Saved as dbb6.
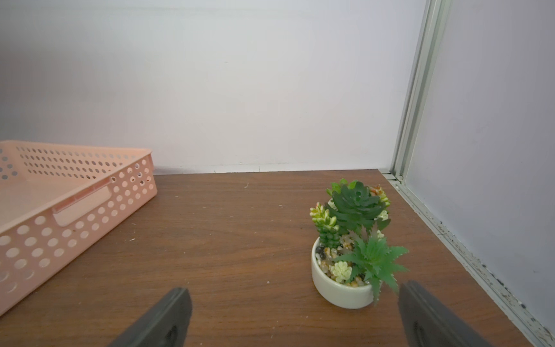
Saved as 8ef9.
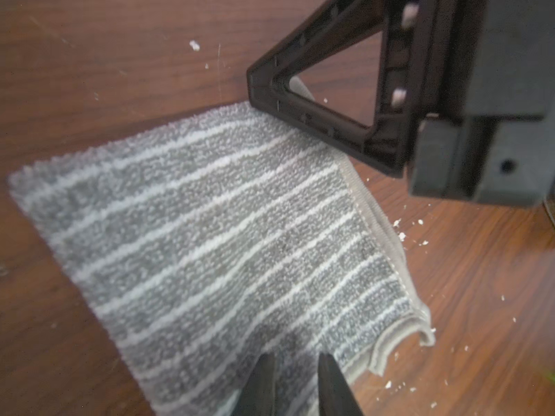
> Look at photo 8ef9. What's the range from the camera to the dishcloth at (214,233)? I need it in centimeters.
Around 10.4 centimetres
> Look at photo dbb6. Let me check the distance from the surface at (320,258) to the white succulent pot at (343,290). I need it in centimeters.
Around 3.7 centimetres
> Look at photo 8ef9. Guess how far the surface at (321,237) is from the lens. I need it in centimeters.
Around 12.4 centimetres
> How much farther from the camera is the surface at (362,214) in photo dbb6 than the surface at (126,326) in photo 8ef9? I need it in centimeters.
14.5 centimetres
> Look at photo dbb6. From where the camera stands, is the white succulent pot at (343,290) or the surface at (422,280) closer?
The white succulent pot at (343,290)
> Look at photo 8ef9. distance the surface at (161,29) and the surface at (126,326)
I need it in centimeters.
Around 12.6 centimetres
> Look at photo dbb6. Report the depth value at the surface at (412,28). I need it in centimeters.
Around 42.8 centimetres
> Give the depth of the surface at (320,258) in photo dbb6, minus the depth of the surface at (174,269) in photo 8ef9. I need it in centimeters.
14.2 centimetres
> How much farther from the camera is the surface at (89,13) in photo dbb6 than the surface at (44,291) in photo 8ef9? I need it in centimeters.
29.9 centimetres
